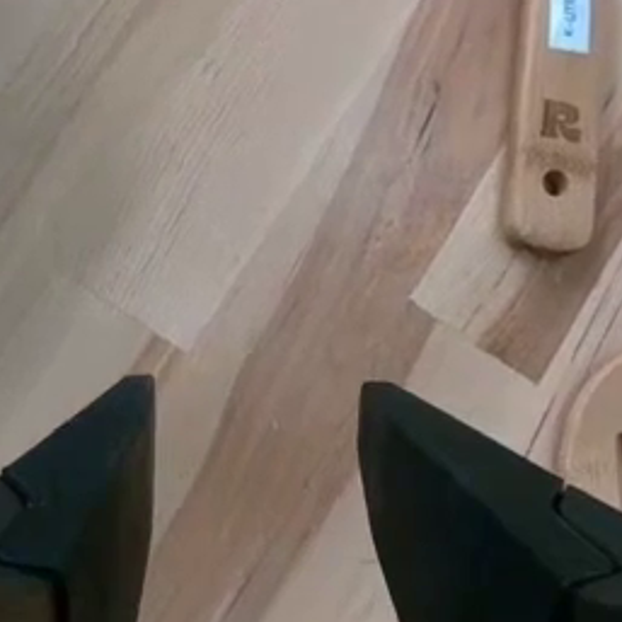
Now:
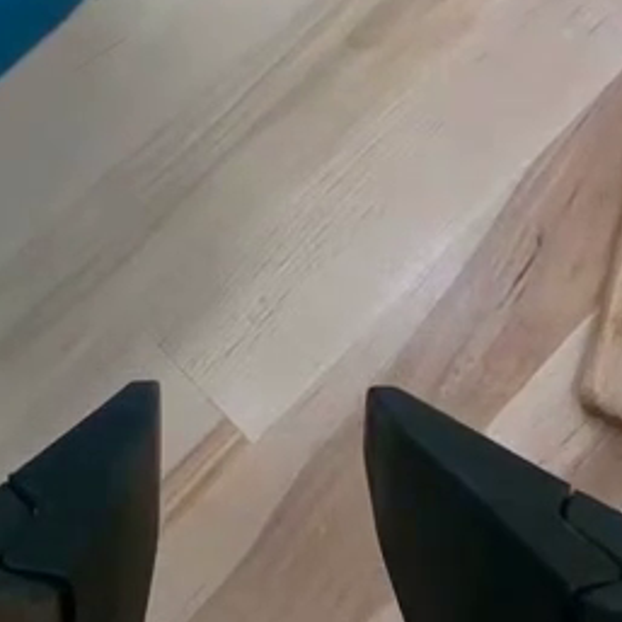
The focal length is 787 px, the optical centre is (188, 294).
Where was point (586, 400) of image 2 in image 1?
[511, 237]
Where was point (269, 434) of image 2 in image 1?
[202, 339]
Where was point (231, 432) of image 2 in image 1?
[164, 346]
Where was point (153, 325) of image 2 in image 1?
[64, 256]
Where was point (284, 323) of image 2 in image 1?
[195, 225]
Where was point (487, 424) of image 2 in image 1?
[417, 284]
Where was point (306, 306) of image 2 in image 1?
[214, 203]
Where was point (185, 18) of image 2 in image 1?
out of view
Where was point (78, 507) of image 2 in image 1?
on the gripper
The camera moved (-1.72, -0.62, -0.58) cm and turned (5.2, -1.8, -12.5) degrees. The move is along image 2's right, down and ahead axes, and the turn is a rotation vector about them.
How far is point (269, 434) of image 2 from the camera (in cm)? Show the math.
Match in image 1: (202, 339)
Lens distortion: small
Corrected for the turn = (202, 339) rotated by (-5.2, 1.8, 12.5) degrees = (209, 415)
Shift in x = 209 − 269 = -60 px
Pixels from centre = 209 − 188 = 21 px
Depth = (focal length × move right − pixels from centre × move ahead) ÷ shift = (787 × (-1.72) − 21 × (-0.58)) ÷ (-60) = (-1353.64 − (-12.18)) ÷ (-60) = -1341.46 ÷ (-60) = 22.4 cm
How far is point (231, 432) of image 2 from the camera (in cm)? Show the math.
Match in image 1: (164, 346)
Lens distortion: small
Corrected for the turn = (164, 346) rotated by (-5.2, 1.8, 12.5) degrees = (170, 414)
Shift in x = 170 − 231 = -61 px
Pixels from centre = 170 − 188 = -18 px
Depth = (focal length × move right − pixels from centre × move ahead) ÷ shift = (787 × (-1.72) − (-18) × (-0.58)) ÷ (-61) = (-1353.64 − 10.44) ÷ (-61) = -1364.08 ÷ (-61) = 22.4 cm
